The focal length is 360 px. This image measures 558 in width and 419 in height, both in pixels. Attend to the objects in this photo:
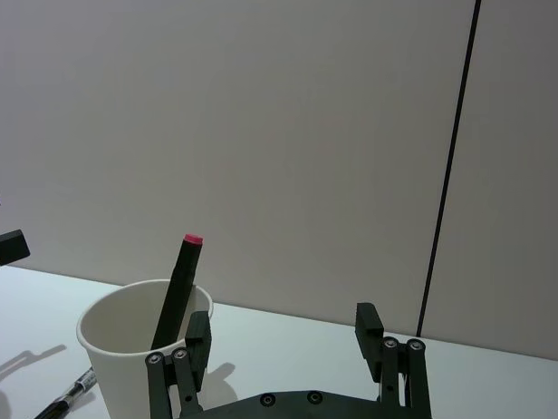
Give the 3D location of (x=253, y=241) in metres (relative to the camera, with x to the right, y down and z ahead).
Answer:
(-0.031, 0.038, 0.423)

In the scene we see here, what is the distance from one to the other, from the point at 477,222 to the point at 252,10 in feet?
0.98

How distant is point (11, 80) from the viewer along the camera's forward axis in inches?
17.15

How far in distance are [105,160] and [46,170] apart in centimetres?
10.1

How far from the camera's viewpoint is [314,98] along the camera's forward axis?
351mm

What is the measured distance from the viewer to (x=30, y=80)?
1.406 ft

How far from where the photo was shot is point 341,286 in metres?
0.41

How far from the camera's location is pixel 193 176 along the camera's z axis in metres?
0.41

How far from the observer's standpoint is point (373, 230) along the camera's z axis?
38.1 cm

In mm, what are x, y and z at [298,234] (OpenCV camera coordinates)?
(22, 28, 405)

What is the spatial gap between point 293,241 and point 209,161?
0.13 metres

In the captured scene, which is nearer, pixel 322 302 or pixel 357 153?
pixel 357 153

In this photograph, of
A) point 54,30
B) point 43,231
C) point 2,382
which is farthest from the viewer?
point 43,231

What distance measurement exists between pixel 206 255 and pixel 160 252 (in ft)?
0.22

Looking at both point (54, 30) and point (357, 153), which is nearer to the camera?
point (357, 153)

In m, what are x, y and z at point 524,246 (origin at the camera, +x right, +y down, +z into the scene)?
(0.238, 0.036, 0.346)

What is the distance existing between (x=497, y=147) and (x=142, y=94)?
0.37 metres

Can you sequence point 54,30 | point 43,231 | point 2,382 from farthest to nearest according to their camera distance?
point 43,231, point 54,30, point 2,382

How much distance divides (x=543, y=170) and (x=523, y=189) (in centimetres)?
2.3

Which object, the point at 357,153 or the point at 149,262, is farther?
the point at 149,262

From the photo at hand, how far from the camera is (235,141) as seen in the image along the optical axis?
0.39 m

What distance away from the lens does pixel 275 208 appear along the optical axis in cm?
40.1

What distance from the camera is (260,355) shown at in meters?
0.38
